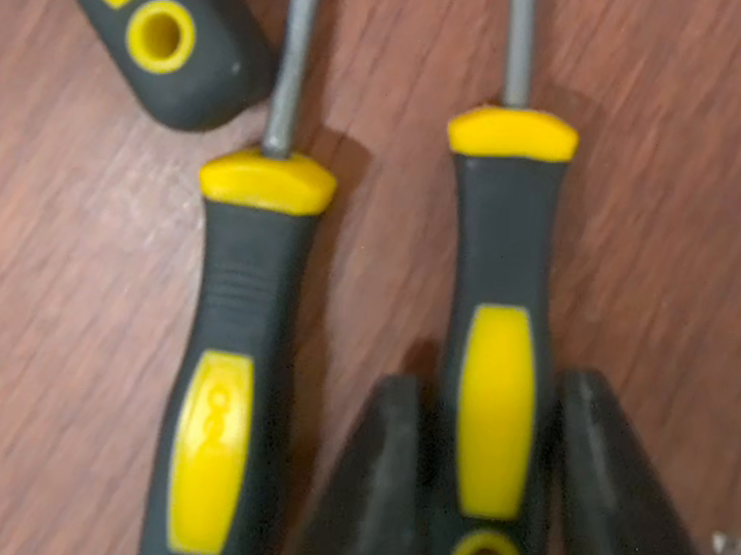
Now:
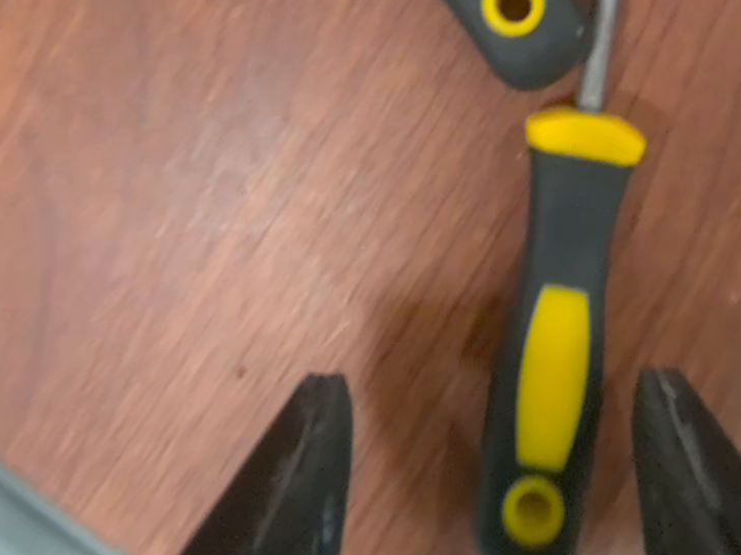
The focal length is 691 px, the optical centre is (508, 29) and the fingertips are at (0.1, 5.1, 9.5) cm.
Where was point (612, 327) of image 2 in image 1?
[305, 389]
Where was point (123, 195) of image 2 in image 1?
out of view
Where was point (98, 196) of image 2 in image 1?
out of view
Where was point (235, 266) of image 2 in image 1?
out of view
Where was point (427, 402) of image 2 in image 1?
[112, 478]
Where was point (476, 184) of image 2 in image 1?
[168, 232]
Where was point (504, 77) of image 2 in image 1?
[161, 118]
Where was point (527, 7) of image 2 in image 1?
[176, 41]
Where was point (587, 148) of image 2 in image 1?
[259, 197]
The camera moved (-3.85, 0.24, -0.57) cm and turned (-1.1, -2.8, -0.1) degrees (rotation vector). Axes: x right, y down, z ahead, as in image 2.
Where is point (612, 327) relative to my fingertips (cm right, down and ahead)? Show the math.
Match in image 1: (305, 389)
Lens distortion: small
With the camera's turn undone = (305, 389) rotated by (1.1, 2.8, 0.1) degrees = (342, 367)
Parallax in x = 342 − 612 = -270 px
Pixels from centre = 342 − 508 = -166 px
Depth = (focal length × move right − pixels from centre × move ahead) ÷ parallax = (691 × (-3.85) − (-166) × (-0.57)) ÷ (-270) = (-2660.35 − 94.62) ÷ (-270) = -2754.97 ÷ (-270) = 10.2 cm
Right of the camera ≈ 1.5 cm
Down from the camera ≈ 4.1 cm
Offset = (right, down, depth) − fingertips = (1.5, 4.1, 10.2) − (0.1, 5.1, 9.5) = (1.4, -1.0, 0.7) cm
Would the fingertips close on that exact spot? maybe
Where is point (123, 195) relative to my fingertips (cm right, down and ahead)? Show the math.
Match in image 1: out of view, so can't triangulate
Estimated depth ≈ 10.8 cm
Right of the camera ≈ -6.0 cm
Down from the camera ≈ 2.4 cm
Offset = (right, down, depth) − fingertips = (-6.0, 2.4, 10.8) − (0.1, 5.1, 9.5) = (-6.1, -2.7, 1.3) cm
Would the fingertips close on that exact spot? no
